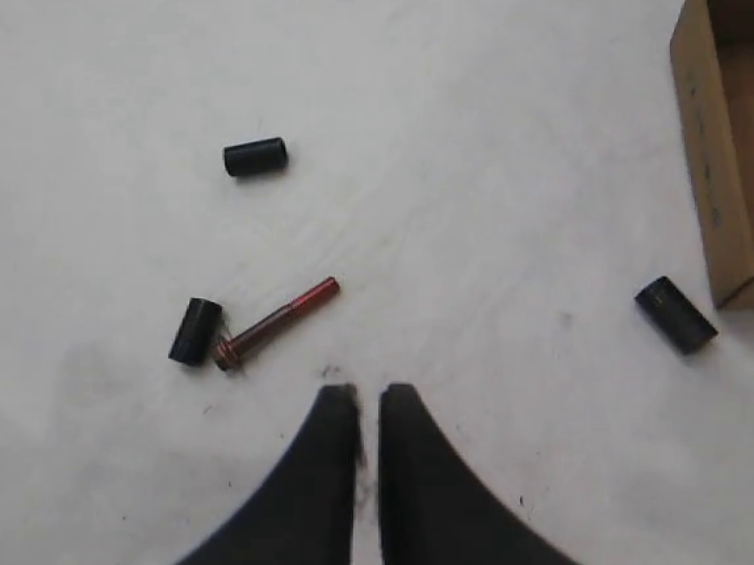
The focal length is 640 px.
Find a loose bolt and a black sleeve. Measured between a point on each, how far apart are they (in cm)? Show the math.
Loose bolt: pixel (276, 321), depth ≈ 31.6 cm
Black sleeve: pixel (675, 314), depth ≈ 27.0 cm
Difference in the image plane ≈ 17.5 cm
Depth difference = 31.6 − 27.0 = 4.6 cm
Total distance = √(difference in the image plane² + depth difference²) = √(17.5² + 4.6²) = 18.1 cm
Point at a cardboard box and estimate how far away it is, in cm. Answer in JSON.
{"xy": [712, 158], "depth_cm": 27.8}
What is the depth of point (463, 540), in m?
0.068
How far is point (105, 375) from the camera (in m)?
0.332
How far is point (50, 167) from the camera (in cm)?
38.4
